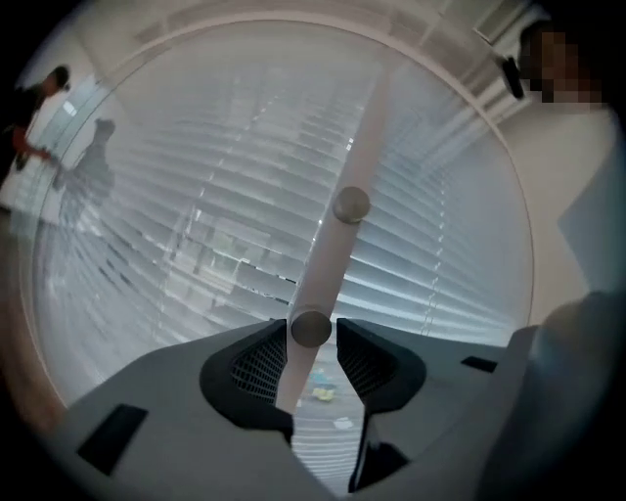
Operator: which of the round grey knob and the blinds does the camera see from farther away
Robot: It's the blinds.
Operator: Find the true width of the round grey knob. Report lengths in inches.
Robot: Around 1.1 in, I'd say.
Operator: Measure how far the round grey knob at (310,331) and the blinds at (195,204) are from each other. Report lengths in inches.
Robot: 6.5 in or so.
